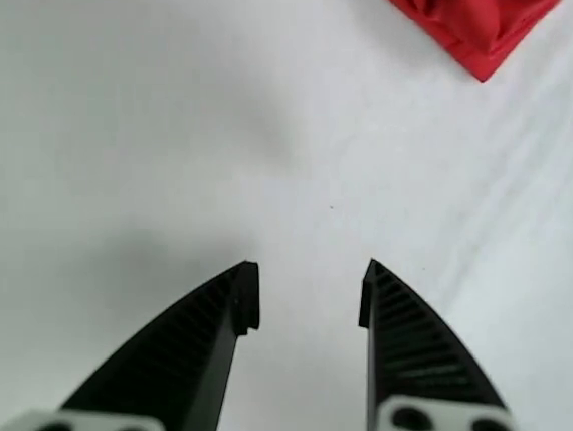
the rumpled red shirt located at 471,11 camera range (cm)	12.3
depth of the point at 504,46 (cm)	13.2
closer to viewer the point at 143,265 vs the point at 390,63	point at 390,63
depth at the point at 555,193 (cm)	15.7
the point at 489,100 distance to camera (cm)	15.2
